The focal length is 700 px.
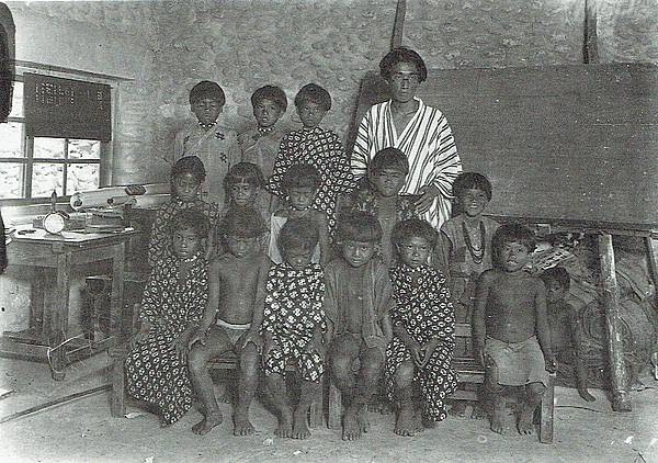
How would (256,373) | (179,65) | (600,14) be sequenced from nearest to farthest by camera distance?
(256,373), (600,14), (179,65)

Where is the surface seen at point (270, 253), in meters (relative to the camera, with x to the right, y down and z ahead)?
(-0.34, 0.13, 4.07)

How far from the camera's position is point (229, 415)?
367cm

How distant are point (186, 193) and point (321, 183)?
2.55ft

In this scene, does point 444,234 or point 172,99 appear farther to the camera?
point 172,99

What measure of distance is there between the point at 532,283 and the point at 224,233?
1633mm

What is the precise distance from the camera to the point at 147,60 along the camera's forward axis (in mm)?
5875

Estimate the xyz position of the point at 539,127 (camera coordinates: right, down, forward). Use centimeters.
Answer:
(143, -71, 480)

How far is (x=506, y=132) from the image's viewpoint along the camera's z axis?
4848 millimetres

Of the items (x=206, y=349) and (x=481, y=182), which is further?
(x=481, y=182)

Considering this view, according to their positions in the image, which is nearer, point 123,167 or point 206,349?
point 206,349

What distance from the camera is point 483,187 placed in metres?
4.19

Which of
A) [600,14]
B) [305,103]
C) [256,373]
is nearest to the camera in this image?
[256,373]

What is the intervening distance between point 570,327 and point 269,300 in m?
2.00

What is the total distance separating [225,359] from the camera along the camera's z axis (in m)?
3.53

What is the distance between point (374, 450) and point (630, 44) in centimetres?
339

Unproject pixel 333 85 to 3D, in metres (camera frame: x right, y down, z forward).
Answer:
(0.04, -1.13, 5.42)

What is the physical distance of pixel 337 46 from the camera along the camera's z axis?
540cm

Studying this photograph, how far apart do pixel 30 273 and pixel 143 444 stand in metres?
2.16

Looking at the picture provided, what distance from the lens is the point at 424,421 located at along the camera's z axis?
3.56 m

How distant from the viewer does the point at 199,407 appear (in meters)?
3.62

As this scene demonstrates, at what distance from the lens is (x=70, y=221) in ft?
15.2

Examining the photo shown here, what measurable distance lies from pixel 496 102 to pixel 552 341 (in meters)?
1.67
